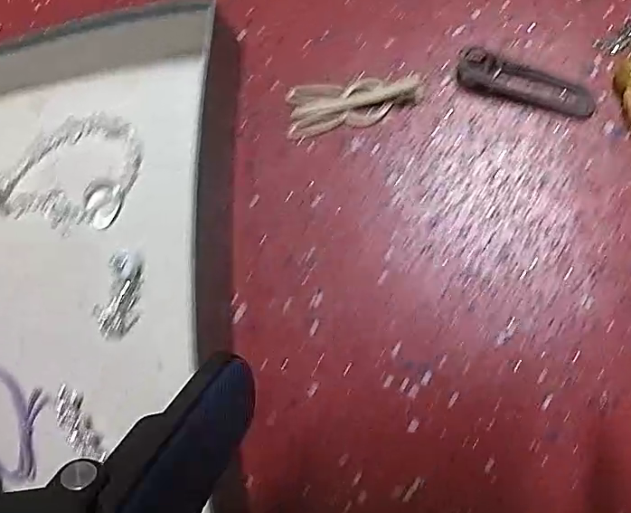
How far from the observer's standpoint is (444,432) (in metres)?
0.193

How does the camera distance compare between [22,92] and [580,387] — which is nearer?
[580,387]

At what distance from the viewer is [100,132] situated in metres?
0.242

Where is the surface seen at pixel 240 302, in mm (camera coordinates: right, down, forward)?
(-30, 18, 218)

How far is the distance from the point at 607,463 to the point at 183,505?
0.513ft

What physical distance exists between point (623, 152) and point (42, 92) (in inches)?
10.83

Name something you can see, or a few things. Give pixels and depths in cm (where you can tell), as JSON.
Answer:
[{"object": "beige tie", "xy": [349, 103]}, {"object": "silver chain", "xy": [65, 167]}, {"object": "white-lined tray", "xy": [70, 50], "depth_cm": 23.3}, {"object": "grey clip", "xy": [522, 81], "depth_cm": 20.0}]

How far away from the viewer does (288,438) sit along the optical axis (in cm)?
20.7

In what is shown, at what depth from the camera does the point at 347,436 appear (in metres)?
0.201

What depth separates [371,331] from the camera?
204 millimetres

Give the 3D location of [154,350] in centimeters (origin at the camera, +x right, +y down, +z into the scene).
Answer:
(-6.7, 3.8, 22.1)

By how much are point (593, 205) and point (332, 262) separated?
0.101 m

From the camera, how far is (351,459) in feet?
0.656

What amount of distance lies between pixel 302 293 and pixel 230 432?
0.104m

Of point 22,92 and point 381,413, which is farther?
point 22,92

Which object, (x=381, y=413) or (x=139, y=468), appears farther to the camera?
(x=381, y=413)

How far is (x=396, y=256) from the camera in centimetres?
20.5

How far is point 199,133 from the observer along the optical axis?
0.639ft
